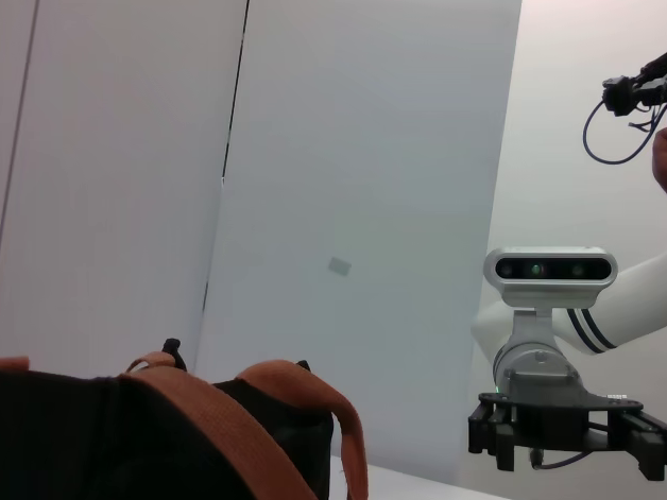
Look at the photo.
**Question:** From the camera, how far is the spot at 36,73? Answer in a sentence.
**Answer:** It's 0.624 meters away.

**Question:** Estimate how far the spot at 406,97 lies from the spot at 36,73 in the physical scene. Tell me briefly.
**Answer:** About 0.541 meters, straight-line.

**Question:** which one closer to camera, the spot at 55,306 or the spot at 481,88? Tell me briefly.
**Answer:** The spot at 55,306, by the look of it.

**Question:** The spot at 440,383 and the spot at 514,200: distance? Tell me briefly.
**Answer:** Best guess: 0.962 meters.

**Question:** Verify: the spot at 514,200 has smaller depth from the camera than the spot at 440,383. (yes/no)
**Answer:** No.

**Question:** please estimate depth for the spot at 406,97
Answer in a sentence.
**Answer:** That's 0.988 meters.

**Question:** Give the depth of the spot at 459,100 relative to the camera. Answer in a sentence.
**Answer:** That's 0.971 meters.

